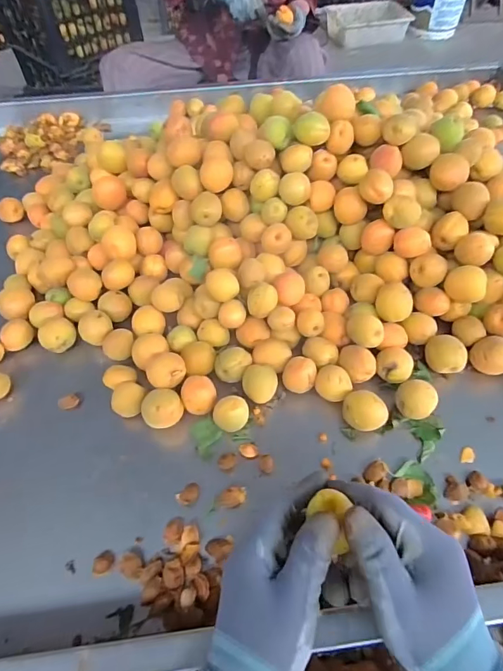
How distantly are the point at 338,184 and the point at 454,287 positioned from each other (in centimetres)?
21.4

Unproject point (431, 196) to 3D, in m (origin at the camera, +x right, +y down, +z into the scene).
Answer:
(0.246, -0.190, 0.580)

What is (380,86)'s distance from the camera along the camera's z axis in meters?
1.104

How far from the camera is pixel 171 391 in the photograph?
19.20 inches

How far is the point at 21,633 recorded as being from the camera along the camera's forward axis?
1.258 feet

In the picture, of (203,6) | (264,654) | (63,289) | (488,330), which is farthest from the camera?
(203,6)

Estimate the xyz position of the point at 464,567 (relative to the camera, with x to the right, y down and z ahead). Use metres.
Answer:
(0.143, 0.156, 0.286)

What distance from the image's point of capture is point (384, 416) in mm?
470

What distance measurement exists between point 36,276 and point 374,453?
51.1 cm

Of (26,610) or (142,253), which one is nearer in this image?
(26,610)

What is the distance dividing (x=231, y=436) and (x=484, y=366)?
0.318 meters

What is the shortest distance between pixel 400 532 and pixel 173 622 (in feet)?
0.729

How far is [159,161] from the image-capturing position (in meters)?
0.624

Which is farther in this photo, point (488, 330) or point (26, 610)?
point (488, 330)

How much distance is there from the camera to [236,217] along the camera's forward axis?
605 millimetres

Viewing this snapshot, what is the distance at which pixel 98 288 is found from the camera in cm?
59.1

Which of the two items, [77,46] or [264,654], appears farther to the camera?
[77,46]

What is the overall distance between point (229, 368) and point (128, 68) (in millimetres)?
1041

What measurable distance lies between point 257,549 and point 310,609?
0.048m

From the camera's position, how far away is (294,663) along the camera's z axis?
0.817 feet

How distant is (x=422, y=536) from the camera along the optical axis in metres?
0.279

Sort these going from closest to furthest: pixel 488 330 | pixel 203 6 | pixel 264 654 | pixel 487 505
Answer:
pixel 264 654 < pixel 487 505 < pixel 488 330 < pixel 203 6

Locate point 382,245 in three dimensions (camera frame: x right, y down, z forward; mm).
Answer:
(173, -119, 563)
